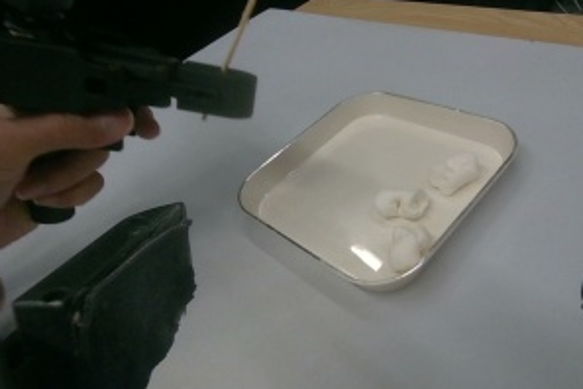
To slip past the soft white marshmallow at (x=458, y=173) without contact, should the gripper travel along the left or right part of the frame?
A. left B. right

A

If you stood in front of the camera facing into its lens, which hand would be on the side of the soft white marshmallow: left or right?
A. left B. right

A

